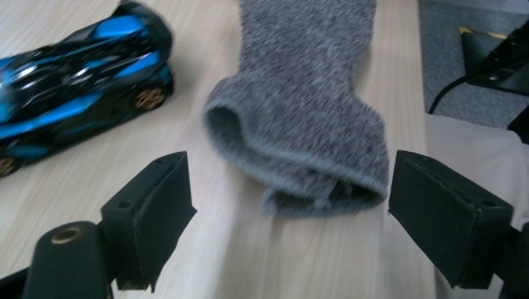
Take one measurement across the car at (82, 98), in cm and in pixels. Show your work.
Physical size: about 5.7 cm
Edges: (57, 42), (98, 132)
Size in pixels = sqrt((98 - 57)^2 + (132 - 42)^2) = 99 px
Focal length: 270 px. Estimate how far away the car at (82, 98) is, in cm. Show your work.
Depth = focal length * physical size / size in pixels = 270 * 5.7 / 99 = 15.5 cm
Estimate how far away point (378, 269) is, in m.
0.144
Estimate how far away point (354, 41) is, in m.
0.203
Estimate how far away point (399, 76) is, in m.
0.204
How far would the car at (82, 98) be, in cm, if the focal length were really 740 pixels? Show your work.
Depth = focal length * physical size / size in pixels = 740 * 5.7 / 99 = 42.6 cm
